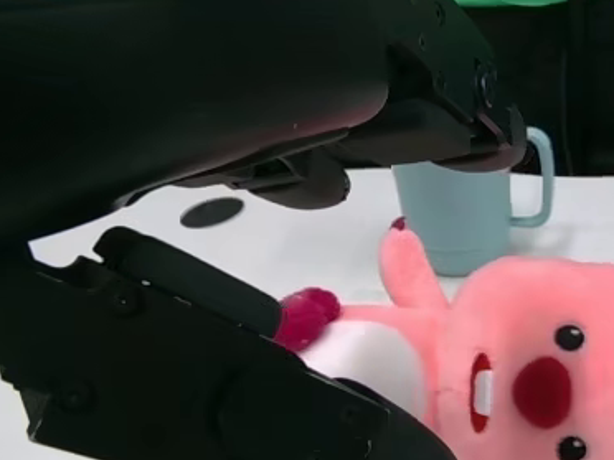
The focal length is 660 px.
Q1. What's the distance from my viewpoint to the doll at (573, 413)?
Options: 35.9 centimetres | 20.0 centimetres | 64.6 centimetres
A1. 20.0 centimetres

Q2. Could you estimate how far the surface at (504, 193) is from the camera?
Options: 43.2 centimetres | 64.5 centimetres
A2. 43.2 centimetres

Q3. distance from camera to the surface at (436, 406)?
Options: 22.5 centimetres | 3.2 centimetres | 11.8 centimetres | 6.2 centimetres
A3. 22.5 centimetres

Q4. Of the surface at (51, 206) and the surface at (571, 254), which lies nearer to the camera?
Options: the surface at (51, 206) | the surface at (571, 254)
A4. the surface at (51, 206)

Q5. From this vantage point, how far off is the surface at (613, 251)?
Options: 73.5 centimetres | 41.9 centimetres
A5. 41.9 centimetres

